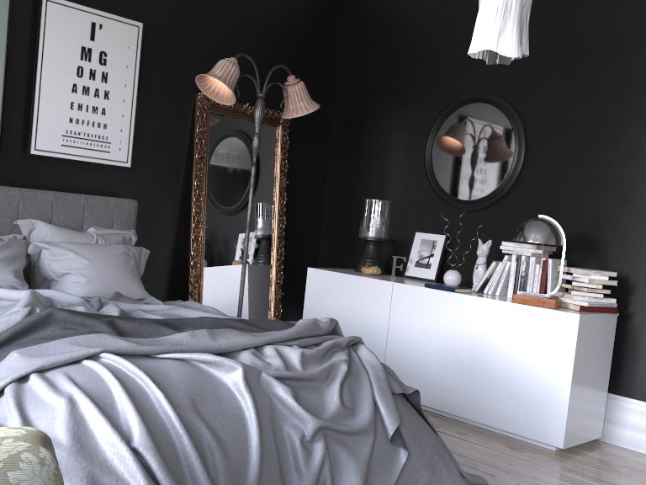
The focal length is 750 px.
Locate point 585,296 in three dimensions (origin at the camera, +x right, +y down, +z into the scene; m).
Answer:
(1.70, 0.35, 4.83)

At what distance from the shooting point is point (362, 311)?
579cm

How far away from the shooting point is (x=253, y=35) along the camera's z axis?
20.6 ft

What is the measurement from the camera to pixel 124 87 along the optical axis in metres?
5.42

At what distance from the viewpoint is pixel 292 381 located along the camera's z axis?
325 cm

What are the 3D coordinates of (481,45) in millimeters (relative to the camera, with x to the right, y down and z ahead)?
(488, -604, 2321)

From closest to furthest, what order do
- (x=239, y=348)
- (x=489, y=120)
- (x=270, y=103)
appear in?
(x=239, y=348) → (x=489, y=120) → (x=270, y=103)

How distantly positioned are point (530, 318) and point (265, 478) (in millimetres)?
2490

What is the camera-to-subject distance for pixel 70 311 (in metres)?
3.15

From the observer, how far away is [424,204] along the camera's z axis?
20.5 ft

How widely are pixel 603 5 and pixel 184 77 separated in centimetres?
310

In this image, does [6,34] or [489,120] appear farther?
[489,120]

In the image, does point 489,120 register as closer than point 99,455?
No

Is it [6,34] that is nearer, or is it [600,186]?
[6,34]

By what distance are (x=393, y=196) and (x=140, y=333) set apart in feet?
11.8

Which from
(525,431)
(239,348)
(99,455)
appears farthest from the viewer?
(525,431)

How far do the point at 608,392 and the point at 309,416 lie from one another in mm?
2836

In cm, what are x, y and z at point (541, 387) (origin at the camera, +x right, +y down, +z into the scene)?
(138, 92, 470)

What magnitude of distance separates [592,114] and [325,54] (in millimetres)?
2603

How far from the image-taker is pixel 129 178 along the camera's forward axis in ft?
18.3

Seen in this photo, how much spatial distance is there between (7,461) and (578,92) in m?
5.06

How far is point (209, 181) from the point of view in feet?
19.6

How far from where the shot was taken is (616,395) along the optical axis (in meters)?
5.02
